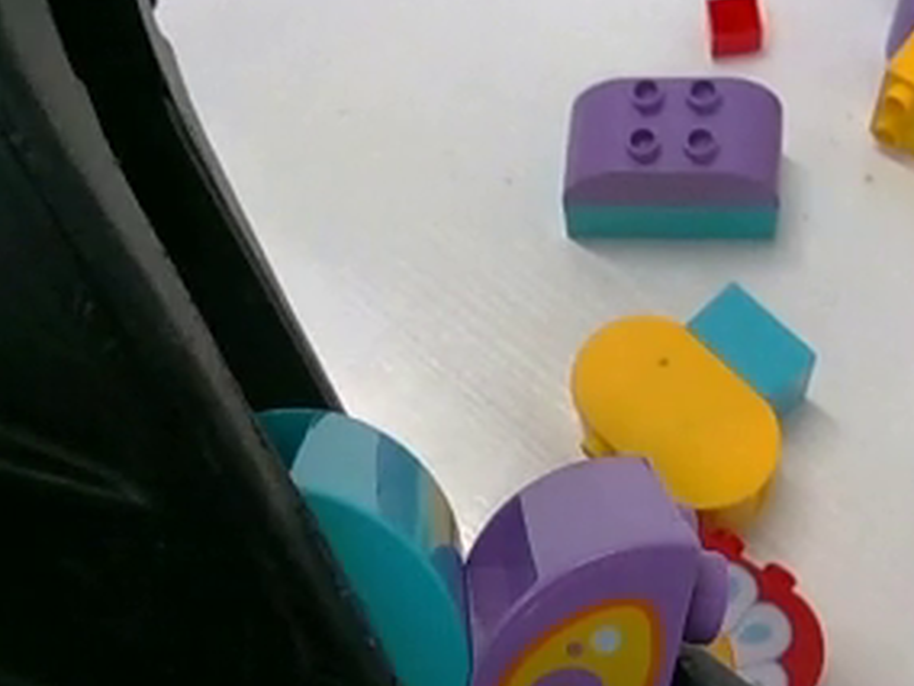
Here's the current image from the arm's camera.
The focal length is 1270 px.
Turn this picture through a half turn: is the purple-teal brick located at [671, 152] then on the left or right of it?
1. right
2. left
2
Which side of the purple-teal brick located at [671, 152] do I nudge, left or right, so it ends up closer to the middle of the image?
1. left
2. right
2
